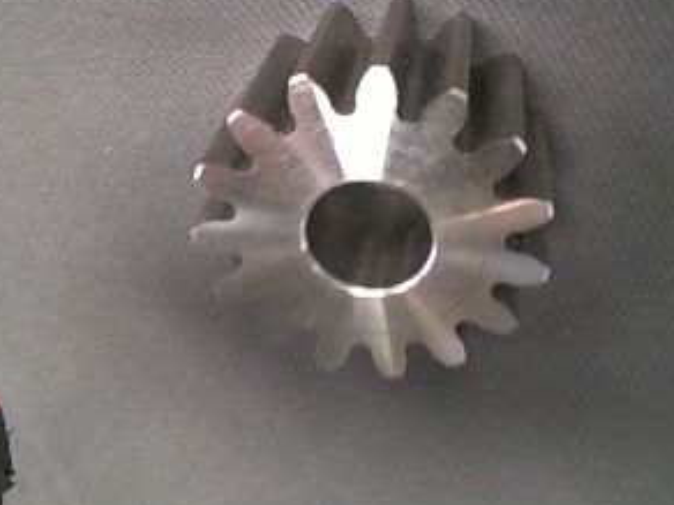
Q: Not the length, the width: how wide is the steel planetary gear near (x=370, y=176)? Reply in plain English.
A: Maybe 4.0 cm.
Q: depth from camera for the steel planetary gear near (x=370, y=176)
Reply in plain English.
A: Roughly 9.9 cm from the viewpoint.
